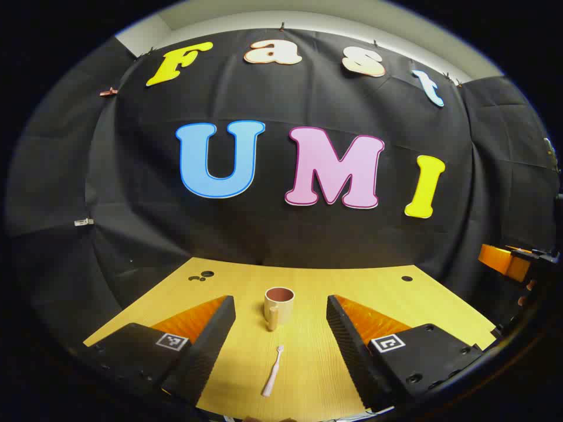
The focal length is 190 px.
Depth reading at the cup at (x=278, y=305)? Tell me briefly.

Estimated at 15.7 in.

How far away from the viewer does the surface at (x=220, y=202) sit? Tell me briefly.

Somewhere near 25.8 in.

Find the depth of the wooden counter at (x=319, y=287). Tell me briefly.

24.5 in.

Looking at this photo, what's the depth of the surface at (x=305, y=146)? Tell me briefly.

Estimated at 22.9 in.

